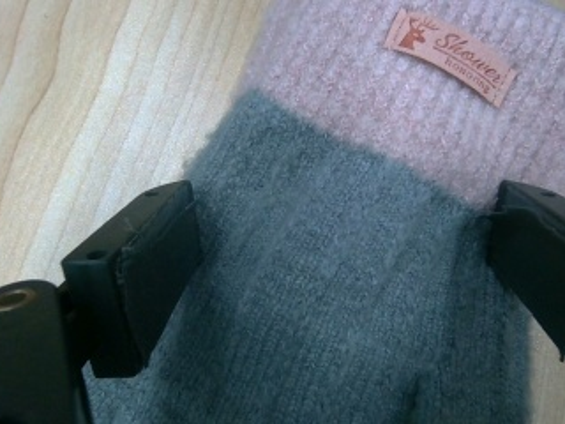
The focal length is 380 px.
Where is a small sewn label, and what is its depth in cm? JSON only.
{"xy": [451, 55], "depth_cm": 10.5}
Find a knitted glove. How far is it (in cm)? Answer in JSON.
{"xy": [359, 290], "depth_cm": 9.2}
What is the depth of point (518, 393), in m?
0.094
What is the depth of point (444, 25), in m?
0.106
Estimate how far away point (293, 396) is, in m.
0.088
